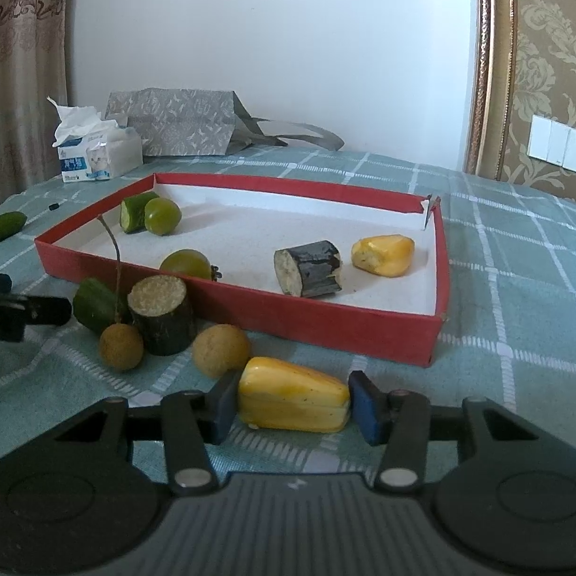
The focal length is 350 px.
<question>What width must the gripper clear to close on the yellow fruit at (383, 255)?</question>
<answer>3.0 cm.</answer>
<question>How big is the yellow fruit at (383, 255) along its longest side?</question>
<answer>4.6 cm.</answer>
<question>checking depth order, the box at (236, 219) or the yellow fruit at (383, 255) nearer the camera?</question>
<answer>The yellow fruit.</answer>
